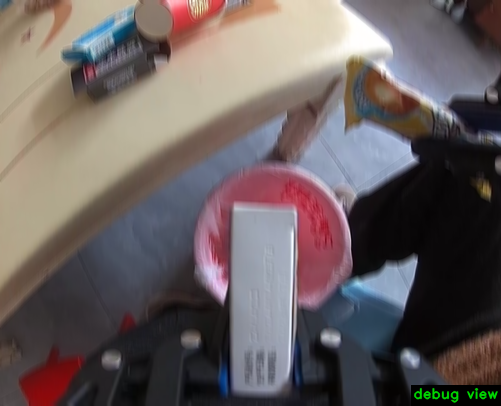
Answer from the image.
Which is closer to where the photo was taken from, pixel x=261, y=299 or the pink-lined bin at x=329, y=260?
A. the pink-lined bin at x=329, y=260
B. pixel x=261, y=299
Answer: B
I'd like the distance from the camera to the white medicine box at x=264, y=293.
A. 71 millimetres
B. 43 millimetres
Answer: A
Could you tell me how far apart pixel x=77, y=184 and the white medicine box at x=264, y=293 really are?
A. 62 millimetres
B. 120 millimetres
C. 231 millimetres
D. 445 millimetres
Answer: C
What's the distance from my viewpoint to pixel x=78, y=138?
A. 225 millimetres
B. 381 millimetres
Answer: A
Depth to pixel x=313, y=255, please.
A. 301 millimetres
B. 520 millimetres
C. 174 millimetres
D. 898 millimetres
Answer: B
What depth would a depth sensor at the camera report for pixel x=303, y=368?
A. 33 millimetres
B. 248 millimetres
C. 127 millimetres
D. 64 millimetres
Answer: D
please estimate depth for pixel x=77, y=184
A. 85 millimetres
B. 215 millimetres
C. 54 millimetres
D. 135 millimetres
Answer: B
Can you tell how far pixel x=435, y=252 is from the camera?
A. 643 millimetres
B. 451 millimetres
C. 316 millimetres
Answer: C
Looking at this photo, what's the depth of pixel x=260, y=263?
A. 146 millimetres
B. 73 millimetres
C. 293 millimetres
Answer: B
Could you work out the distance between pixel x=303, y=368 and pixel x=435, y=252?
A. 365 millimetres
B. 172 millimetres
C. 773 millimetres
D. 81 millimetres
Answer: A
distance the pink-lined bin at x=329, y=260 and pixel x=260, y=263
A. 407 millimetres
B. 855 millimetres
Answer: A
